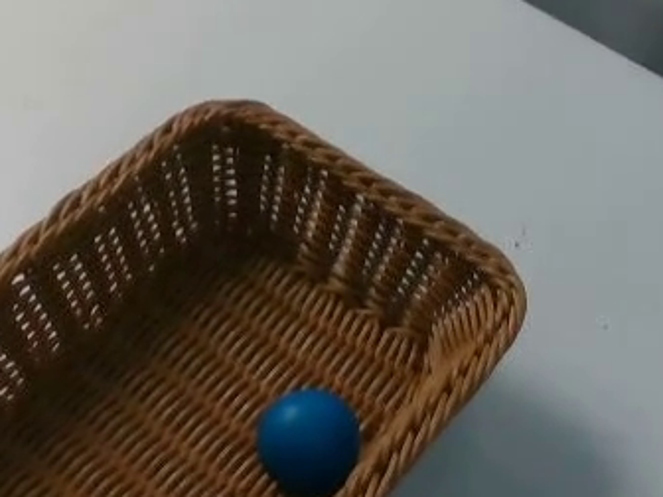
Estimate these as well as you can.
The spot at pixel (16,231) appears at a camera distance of 23.7in.
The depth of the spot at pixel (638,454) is 21.8in.
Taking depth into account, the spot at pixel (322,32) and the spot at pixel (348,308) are 8.5in apart.
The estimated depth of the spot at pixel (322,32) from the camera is 28.6in.
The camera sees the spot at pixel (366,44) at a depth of 28.5in.
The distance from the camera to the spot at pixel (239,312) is 22.5in.
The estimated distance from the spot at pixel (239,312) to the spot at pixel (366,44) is 8.8in.
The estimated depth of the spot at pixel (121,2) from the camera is 28.6in.
